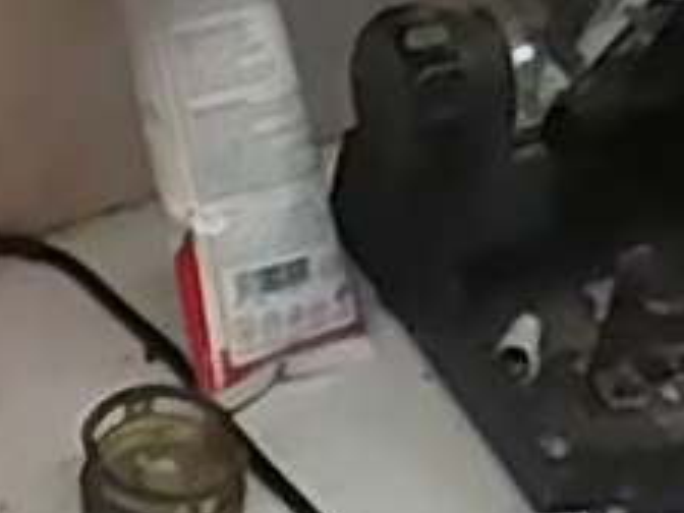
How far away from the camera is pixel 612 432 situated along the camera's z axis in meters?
0.48

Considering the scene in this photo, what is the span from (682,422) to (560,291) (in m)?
0.07

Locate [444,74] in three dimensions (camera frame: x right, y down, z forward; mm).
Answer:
(24, -42, 477)

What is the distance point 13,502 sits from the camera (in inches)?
18.59

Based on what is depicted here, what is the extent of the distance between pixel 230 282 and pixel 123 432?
47 millimetres

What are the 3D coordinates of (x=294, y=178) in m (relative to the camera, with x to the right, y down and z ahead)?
(-0.012, -0.019, 0.498)

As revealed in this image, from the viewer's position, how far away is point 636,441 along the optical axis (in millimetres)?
476

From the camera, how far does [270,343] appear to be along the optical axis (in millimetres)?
499

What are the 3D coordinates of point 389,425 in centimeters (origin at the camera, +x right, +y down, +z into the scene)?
(1.2, 4.3, 51.3)

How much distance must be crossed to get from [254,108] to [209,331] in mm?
56

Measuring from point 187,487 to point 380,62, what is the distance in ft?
0.37

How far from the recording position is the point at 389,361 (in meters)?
0.53

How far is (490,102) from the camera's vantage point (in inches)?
19.00

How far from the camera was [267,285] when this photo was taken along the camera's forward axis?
0.50m

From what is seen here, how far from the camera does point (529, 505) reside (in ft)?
1.58

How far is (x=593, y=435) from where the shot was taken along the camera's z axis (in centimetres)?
48.2

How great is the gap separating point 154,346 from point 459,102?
0.11m

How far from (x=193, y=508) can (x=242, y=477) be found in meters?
0.03
